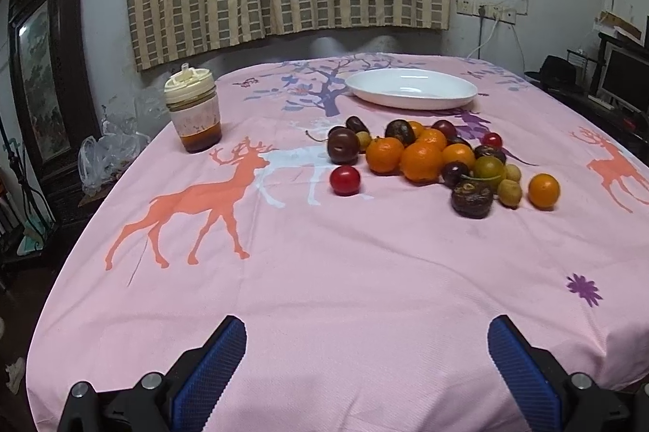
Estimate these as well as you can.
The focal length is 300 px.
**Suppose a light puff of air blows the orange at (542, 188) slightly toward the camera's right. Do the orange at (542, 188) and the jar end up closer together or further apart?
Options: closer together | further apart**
further apart

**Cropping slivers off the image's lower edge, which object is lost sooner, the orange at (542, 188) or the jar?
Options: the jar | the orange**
the orange

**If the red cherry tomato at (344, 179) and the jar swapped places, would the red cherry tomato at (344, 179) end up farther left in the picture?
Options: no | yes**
yes

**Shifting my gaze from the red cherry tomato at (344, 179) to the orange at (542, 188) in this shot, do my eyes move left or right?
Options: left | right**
right

